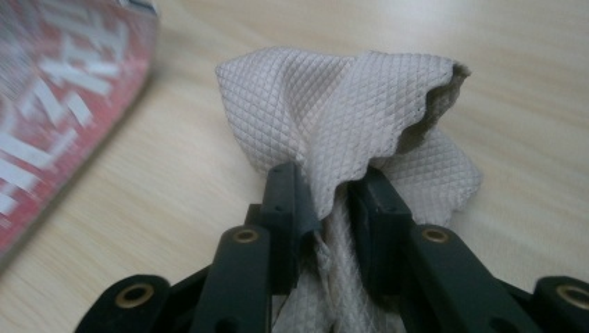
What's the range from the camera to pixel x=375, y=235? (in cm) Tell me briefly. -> Maybe 7.2 centimeters.
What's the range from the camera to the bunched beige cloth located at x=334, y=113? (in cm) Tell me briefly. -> Maybe 9.3 centimeters.
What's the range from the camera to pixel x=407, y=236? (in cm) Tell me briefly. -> Maybe 7.1 centimeters.
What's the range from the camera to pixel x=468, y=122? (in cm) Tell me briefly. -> Maybe 14.4 centimeters.
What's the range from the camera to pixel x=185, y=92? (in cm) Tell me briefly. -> Maybe 16.6 centimeters.
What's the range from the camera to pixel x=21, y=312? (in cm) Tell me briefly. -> Maybe 12.1 centimeters.
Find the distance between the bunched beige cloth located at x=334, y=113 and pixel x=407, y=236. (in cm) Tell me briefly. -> roughly 4.2 centimeters
